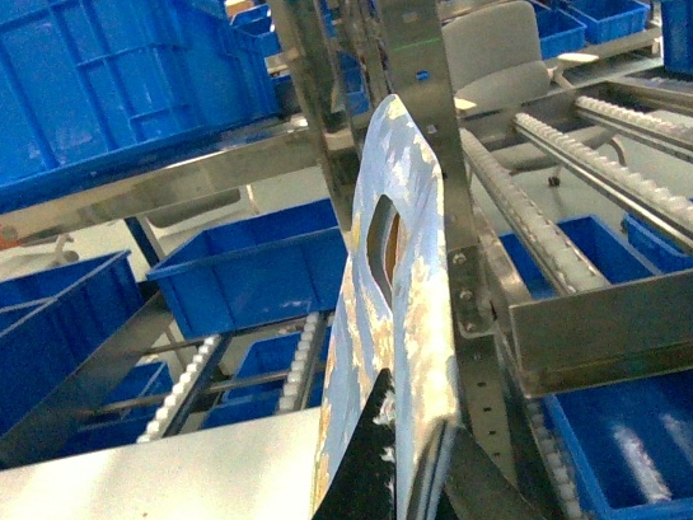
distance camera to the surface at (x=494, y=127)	1.189 m
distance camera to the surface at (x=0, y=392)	0.894 m
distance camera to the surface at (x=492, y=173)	0.880 m
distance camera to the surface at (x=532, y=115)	1.187 m
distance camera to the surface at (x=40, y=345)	0.998 m
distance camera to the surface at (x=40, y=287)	1.333 m
